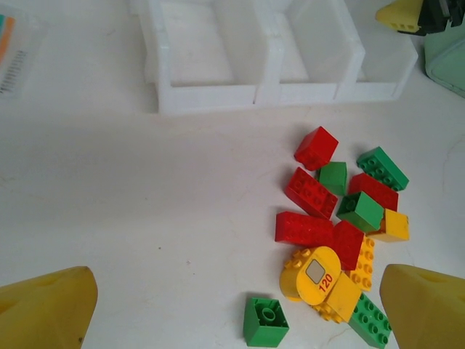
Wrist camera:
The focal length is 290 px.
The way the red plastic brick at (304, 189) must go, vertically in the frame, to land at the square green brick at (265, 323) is down.
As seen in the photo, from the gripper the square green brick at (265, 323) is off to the right.
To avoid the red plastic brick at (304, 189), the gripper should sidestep left.
